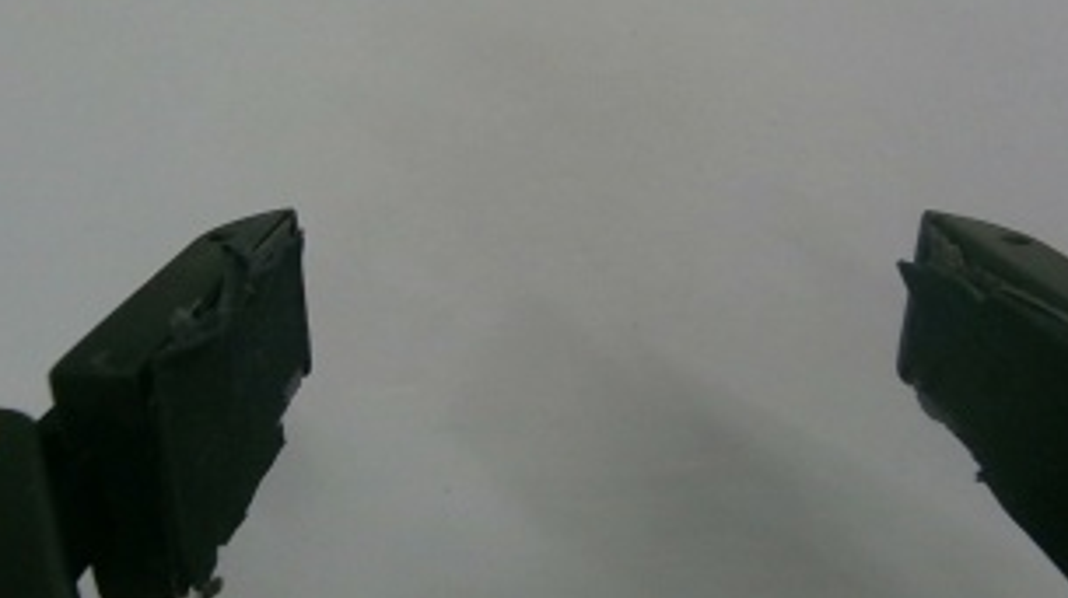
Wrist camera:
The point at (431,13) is 0 mm above the table.
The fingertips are 32 mm off the table.
